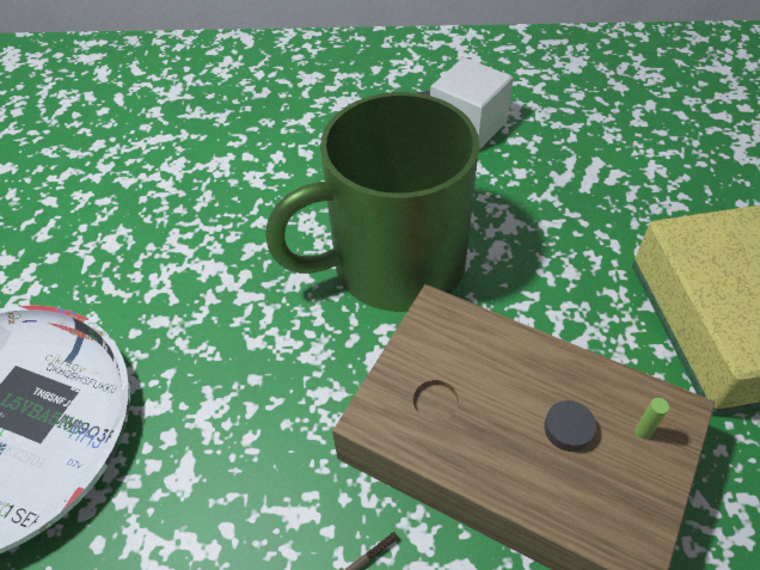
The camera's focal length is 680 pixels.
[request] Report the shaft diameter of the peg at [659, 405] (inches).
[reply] Around 0.3 inches.
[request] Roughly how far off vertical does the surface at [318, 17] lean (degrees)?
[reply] Around 0 degrees.
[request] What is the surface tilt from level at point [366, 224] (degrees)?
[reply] Around 90 degrees.
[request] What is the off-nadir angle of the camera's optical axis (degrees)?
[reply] Around 38 degrees.
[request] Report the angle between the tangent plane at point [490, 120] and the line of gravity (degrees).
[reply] Around 0 degrees.
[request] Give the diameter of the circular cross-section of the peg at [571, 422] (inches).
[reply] Around 0.9 inches.
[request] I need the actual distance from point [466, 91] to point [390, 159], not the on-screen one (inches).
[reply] Around 3.5 inches.
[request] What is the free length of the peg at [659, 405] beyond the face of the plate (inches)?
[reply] Around 1.0 inches.
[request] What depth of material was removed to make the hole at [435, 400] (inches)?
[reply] Around 0.2 inches.
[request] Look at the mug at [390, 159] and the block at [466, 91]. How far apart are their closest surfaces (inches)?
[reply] Around 2.6 inches.
